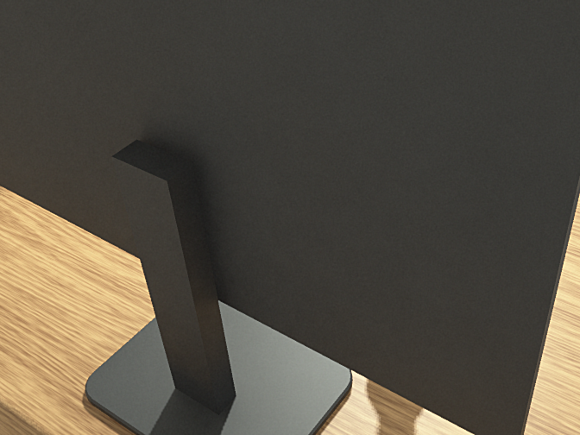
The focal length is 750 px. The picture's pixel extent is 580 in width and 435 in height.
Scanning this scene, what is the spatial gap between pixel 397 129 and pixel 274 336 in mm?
404

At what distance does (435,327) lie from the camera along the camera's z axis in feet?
1.528

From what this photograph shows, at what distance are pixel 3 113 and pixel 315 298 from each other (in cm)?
33.8

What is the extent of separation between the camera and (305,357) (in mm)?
729

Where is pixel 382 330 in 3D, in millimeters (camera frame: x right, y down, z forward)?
(63, 77, 502)

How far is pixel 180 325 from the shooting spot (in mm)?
628

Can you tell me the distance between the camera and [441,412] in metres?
0.514

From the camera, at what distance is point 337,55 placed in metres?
0.390

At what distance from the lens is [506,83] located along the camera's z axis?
336 millimetres

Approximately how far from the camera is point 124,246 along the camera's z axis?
0.669 meters

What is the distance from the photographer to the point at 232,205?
528 millimetres

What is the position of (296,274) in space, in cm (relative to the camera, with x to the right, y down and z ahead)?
(0.5, 4.0, 52.7)

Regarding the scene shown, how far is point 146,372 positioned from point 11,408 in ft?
0.426

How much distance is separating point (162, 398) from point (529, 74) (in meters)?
0.498

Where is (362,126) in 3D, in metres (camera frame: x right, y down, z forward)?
(0.040, -0.050, 0.407)

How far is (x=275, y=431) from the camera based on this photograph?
2.189 feet

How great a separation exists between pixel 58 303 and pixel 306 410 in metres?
0.315

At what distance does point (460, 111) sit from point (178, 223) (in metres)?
0.247
